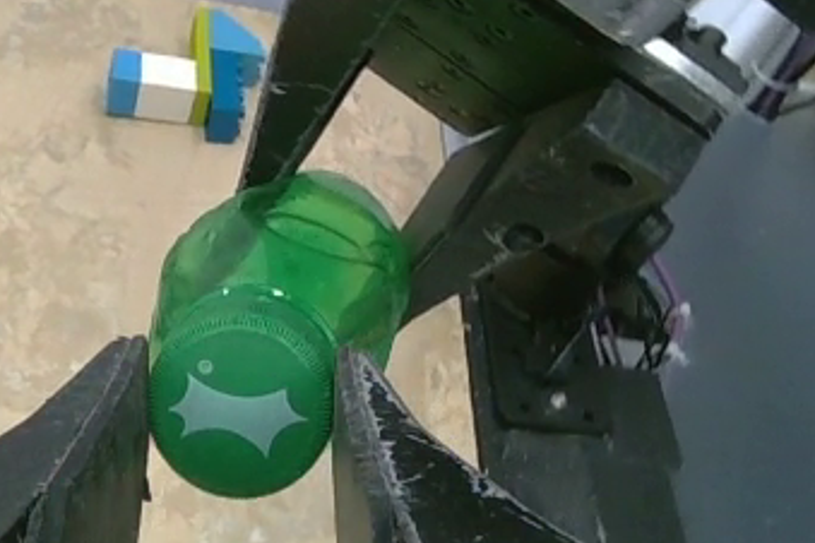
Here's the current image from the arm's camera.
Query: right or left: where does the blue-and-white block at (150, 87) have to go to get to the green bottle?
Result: Right.
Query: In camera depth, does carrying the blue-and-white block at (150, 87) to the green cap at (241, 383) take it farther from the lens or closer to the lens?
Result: Closer.
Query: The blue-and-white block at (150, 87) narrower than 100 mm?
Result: Yep.
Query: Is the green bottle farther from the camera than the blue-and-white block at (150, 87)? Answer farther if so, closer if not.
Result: Closer.
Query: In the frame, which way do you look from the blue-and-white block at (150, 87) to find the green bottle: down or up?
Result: Down.
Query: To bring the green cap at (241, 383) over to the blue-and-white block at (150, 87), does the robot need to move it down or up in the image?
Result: Up.
